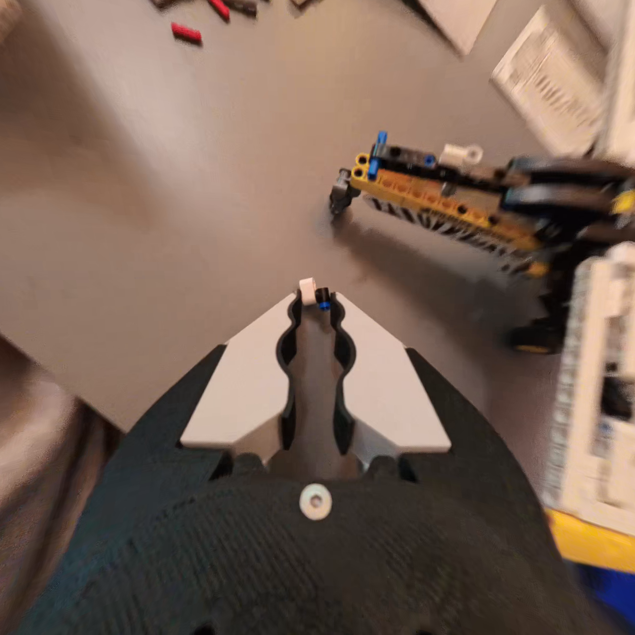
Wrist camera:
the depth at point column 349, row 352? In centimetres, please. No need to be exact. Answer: approx. 10 centimetres
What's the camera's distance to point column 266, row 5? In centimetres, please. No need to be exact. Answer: approx. 17 centimetres
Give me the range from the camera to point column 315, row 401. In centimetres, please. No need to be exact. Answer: approx. 16 centimetres
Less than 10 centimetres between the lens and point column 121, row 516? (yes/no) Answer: yes
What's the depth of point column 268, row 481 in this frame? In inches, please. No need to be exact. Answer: approx. 2 inches
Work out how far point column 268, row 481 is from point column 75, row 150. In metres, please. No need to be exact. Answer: approx. 0.19 metres
